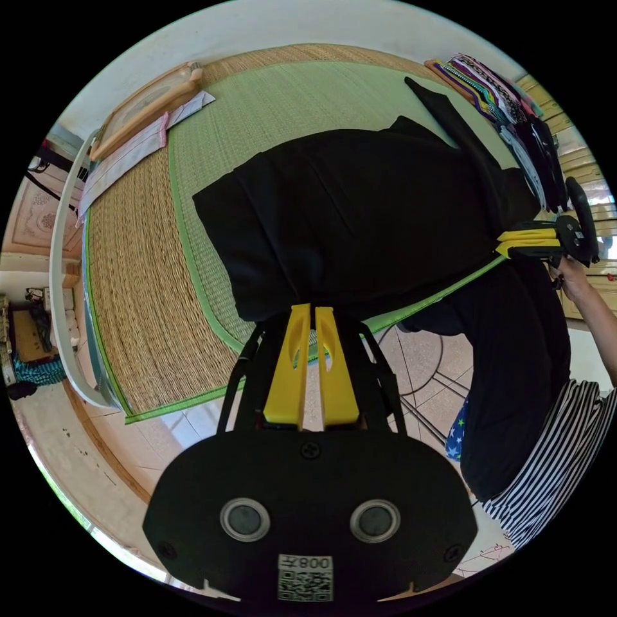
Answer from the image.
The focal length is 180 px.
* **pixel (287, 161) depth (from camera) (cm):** 21.9
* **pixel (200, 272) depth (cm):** 24.8
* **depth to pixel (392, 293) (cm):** 24.4
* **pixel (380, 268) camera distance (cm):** 23.9
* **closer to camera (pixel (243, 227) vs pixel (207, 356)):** pixel (243, 227)
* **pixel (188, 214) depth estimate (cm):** 23.9
